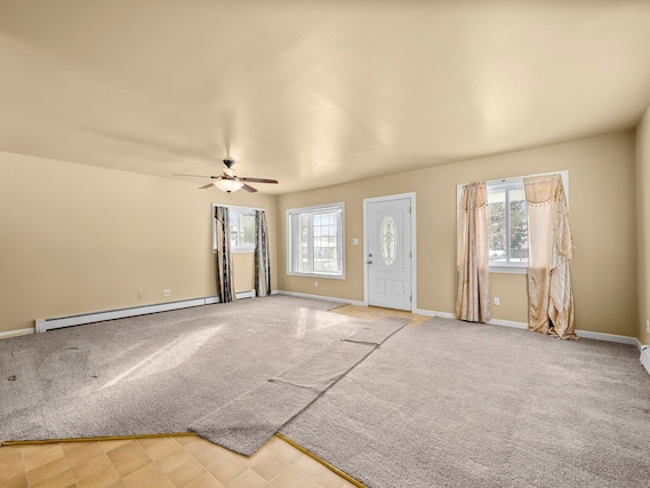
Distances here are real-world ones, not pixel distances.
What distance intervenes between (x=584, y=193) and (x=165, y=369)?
5287mm

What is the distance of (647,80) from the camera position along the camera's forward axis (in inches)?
95.6

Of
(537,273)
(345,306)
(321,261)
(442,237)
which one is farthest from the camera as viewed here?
(321,261)

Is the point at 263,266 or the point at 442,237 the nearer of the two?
the point at 442,237

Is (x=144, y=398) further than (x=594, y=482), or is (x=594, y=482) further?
(x=144, y=398)

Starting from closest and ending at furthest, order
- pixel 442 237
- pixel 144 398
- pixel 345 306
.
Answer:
pixel 144 398, pixel 442 237, pixel 345 306

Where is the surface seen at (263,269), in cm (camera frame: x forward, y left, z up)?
(727, 146, -60)

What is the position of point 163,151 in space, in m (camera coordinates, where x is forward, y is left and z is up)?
(4.26, 2.23, 1.28)

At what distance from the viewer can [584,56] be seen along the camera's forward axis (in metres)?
2.11

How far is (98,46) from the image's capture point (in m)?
2.06

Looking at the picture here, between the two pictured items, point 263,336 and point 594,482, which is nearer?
point 594,482

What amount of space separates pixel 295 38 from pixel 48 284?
510 centimetres

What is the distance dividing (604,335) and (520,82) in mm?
3313

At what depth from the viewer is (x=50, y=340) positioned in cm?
408

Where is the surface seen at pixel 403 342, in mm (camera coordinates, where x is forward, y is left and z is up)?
(3757, -990, -1231)

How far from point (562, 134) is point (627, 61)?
158 cm

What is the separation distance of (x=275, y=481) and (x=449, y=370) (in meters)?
1.96

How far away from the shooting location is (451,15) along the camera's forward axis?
1.74 m

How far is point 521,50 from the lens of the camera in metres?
2.05

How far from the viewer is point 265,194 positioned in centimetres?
750

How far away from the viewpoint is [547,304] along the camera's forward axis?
12.9 feet

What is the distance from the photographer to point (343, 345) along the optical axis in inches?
144

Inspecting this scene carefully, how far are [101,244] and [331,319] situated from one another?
158 inches
